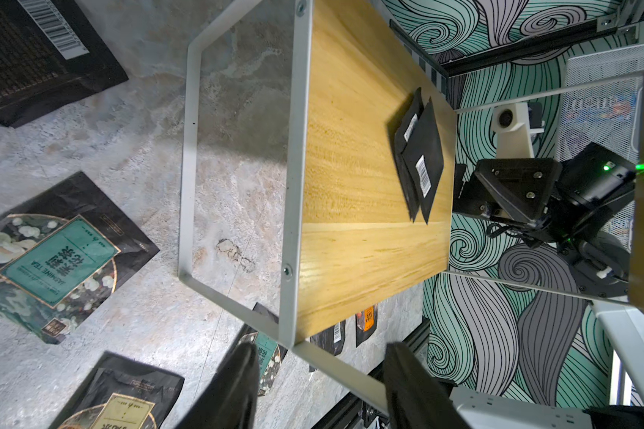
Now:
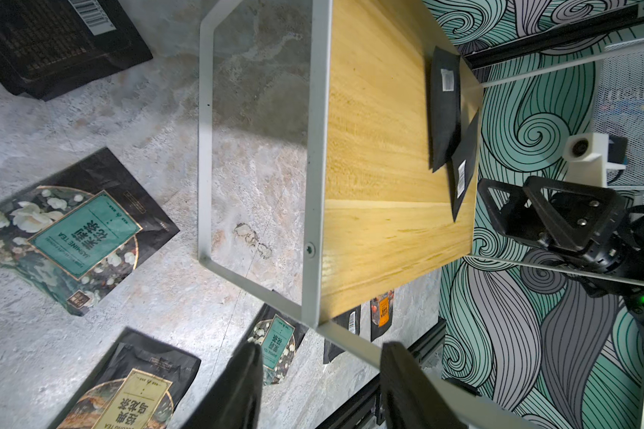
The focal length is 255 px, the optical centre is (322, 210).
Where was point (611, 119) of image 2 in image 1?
[575, 126]
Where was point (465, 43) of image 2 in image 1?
[442, 52]
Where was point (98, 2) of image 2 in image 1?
[70, 26]
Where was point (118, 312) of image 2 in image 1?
[97, 337]
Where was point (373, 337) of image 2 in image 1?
[359, 342]
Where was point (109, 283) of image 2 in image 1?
[87, 308]
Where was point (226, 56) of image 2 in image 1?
[205, 74]
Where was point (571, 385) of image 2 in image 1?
[546, 378]
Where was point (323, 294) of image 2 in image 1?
[299, 314]
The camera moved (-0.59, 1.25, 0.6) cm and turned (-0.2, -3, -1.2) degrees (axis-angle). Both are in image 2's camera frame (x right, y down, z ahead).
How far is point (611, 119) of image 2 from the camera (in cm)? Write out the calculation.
In image 1: (575, 126)
Lens distortion: small
With the camera's turn undone = (575, 126) rotated by (0.2, 3, 1.2) degrees = (605, 126)
Shift in y = 126 − 119 = 7 px, too small to triangulate
Estimated depth ≈ 51.1 cm
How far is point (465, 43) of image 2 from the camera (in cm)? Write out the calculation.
In image 1: (442, 52)
Lens distortion: small, but non-square pixels can throw off triangulation
Estimated depth ≈ 69.3 cm
